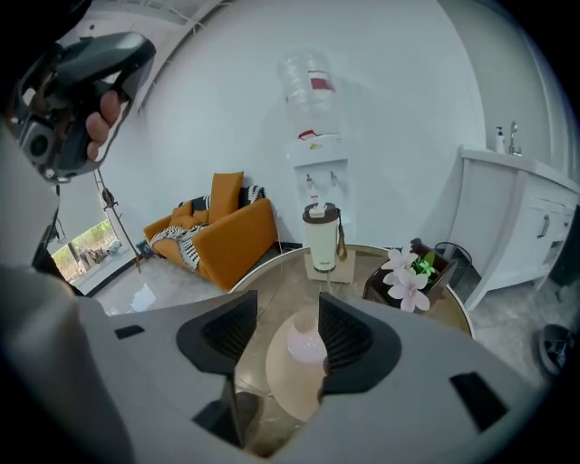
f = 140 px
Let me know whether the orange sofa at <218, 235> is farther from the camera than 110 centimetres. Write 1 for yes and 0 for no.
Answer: 0
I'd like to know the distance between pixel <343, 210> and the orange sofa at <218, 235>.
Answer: Approximately 66.4 centimetres.
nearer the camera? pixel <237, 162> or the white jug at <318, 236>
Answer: The white jug at <318, 236>.
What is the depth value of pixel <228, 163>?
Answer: Approximately 111.4 centimetres.
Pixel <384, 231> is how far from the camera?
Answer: Approximately 85.3 centimetres.
